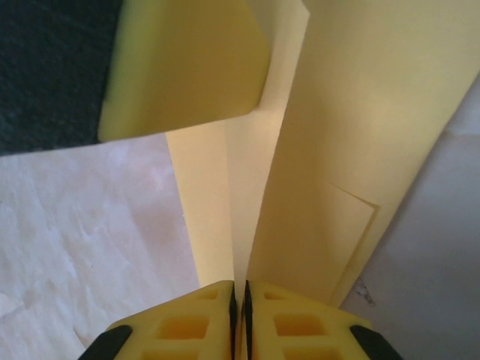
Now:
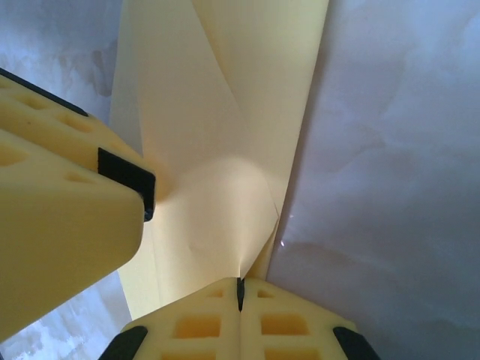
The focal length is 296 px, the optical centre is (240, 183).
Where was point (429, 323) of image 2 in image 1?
out of view
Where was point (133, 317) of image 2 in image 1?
[178, 234]
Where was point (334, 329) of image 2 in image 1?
on the gripper
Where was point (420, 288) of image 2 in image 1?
out of view
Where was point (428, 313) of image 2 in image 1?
out of view
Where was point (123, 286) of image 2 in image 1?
[170, 197]
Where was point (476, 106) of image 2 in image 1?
out of view
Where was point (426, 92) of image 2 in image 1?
out of view
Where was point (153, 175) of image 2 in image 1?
moved
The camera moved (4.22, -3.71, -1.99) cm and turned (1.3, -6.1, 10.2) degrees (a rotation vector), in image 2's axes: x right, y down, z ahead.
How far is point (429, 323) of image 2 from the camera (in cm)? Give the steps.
In image 1: out of view, so can't triangulate
Estimated depth ≈ 6.6 cm
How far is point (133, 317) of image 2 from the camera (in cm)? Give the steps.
In image 1: (178, 234)
Lens distortion: small
Without the rotation = (178, 234) rotated by (-1.3, 6.1, -10.2) degrees = (220, 247)
Disparity in x = 220 - 133 = 87 px
Pixels from centre = 220 - 240 = -20 px
Depth = (focal length · move right - pixels from centre · move ahead) / disparity = (296 · 4.22 - (-20) · (-1.99)) / 87 = (1249.12 - 39.8) / 87 = 1209.32 / 87 = 13.9 cm
